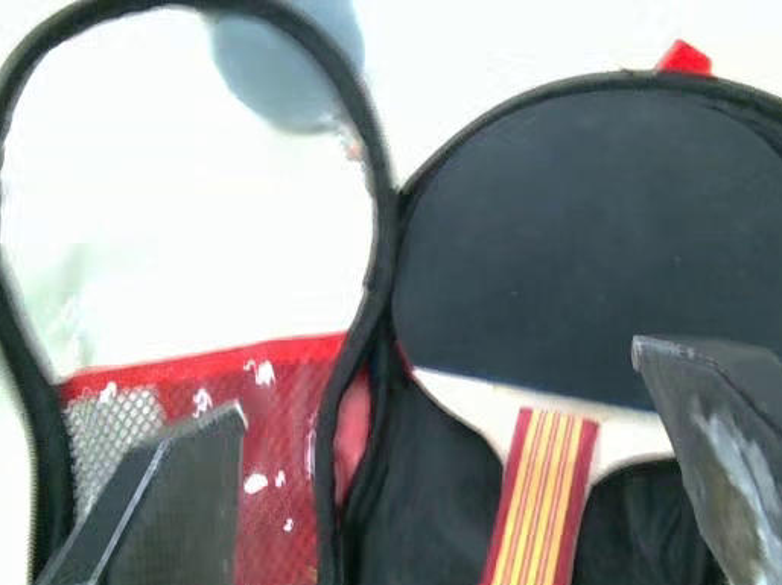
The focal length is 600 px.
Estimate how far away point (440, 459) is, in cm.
20.6
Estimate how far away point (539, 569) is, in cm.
18.4
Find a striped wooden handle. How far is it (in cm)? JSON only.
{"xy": [534, 503], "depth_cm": 19.3}
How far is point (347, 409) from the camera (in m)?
0.224
